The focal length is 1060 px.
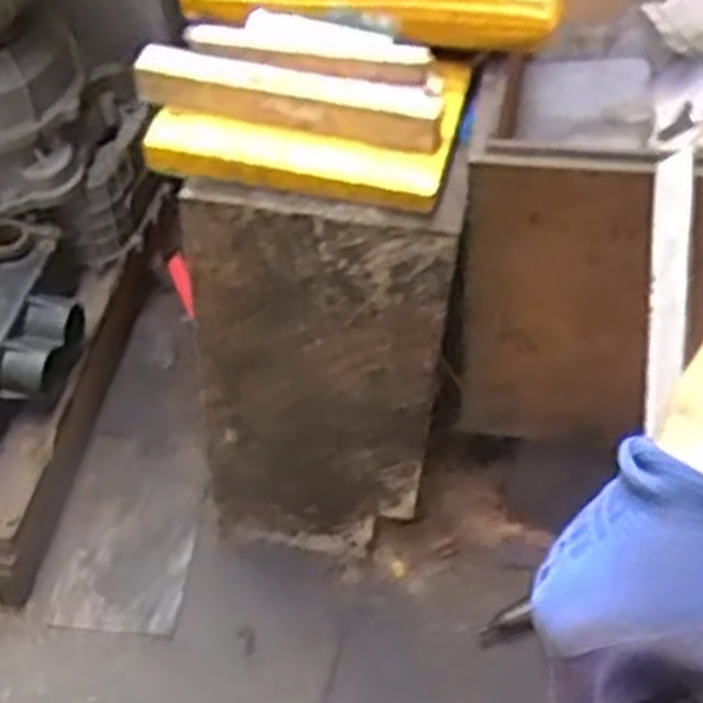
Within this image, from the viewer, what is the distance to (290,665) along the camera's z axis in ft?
4.231

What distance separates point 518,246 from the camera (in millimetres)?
1032

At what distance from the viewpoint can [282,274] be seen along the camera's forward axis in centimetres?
104.7

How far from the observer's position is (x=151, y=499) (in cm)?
143.1

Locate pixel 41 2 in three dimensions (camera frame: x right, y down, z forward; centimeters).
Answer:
(-37.5, -41.8, 131.1)

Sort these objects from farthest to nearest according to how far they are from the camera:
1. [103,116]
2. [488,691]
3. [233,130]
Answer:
1. [103,116]
2. [488,691]
3. [233,130]

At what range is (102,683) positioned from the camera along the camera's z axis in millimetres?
1255

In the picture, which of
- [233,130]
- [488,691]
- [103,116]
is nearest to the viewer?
[233,130]

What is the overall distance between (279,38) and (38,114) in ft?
1.493

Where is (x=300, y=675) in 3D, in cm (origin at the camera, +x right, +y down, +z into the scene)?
(-6.4, 40.0, 128.1)

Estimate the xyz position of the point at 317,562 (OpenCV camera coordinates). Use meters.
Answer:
(-0.045, 0.279, 1.380)

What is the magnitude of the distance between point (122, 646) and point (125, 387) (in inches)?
14.61

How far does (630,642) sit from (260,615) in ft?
3.403

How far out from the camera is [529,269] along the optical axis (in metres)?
1.049

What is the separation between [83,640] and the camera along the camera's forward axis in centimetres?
128.8

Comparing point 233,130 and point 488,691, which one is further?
point 488,691

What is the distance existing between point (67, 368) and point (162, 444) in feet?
0.582

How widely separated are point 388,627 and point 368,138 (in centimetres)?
63.4

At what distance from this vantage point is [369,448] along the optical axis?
1216 millimetres

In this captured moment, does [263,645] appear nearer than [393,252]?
No

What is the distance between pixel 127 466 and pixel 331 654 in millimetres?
389

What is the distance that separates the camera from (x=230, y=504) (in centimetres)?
134.0

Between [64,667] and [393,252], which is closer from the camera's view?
[393,252]
